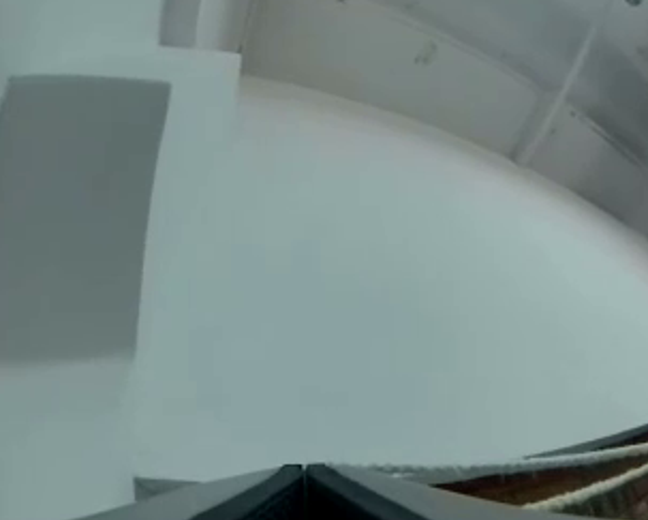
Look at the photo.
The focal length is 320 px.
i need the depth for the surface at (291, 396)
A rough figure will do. 0.29 m
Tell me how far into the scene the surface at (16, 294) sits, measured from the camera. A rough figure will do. 0.19 m
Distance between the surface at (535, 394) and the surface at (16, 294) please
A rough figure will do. 0.60 m
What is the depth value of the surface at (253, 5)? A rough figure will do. 1.29 m
